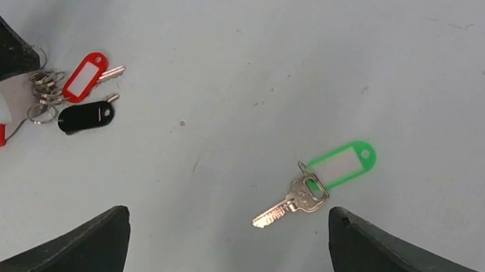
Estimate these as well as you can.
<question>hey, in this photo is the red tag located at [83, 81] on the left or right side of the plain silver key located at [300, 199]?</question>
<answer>left</answer>
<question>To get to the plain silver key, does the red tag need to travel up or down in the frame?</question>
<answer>down</answer>
